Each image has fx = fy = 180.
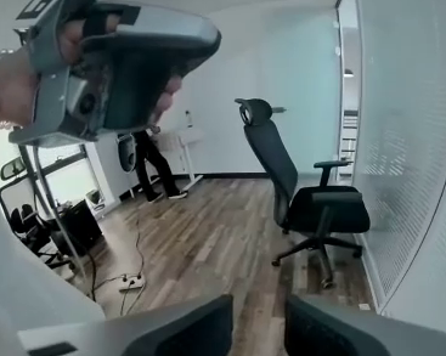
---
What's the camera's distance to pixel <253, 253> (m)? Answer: About 1.39 metres.
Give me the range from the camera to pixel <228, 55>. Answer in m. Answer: About 2.42 metres.
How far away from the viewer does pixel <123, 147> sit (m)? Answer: About 2.46 metres.
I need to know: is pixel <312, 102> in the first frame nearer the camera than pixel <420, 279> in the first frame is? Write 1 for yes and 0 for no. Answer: 0
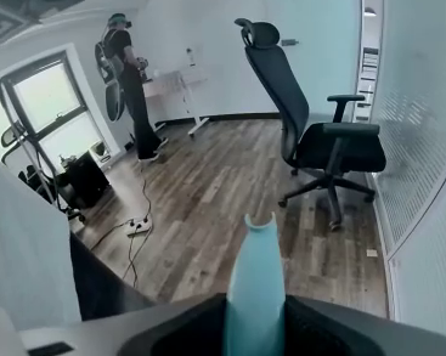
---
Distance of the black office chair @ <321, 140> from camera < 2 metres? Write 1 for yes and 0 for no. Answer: 1
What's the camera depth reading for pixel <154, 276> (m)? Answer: About 1.05 metres.
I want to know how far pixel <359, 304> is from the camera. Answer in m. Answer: About 0.58 metres.
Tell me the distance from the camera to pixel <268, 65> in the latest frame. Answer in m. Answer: About 0.84 metres.
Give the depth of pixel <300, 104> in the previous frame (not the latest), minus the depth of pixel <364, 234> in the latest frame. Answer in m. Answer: 1.44 metres.
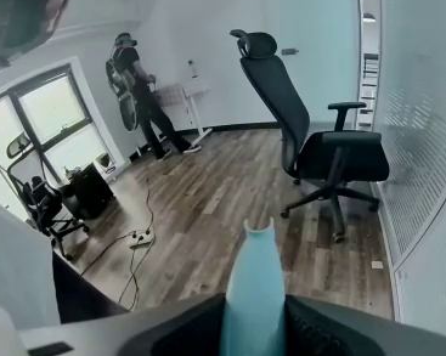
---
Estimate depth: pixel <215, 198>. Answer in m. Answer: About 1.63 metres.
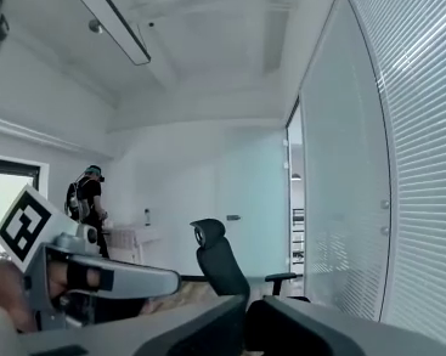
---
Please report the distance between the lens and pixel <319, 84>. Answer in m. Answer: About 1.25 metres.
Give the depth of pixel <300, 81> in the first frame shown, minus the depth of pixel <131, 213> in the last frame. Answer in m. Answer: -0.75 metres.
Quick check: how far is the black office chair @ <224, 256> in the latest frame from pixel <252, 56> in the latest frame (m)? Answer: About 2.88 metres.
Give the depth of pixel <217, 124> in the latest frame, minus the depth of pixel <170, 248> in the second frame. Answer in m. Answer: 1.73 metres.
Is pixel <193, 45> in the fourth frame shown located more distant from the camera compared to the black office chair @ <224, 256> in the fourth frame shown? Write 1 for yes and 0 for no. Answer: 1
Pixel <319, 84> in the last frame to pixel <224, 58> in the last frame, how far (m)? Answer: About 2.10 metres.
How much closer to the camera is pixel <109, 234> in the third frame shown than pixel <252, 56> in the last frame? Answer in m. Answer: 1.01 metres.
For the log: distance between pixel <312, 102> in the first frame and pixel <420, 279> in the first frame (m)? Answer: About 2.38 metres.
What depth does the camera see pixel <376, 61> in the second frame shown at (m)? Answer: About 1.73 metres.
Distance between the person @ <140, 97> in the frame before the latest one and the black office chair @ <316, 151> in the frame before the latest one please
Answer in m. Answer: About 2.21 metres.
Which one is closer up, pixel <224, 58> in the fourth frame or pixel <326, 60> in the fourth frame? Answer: Pixel <326, 60> in the fourth frame.
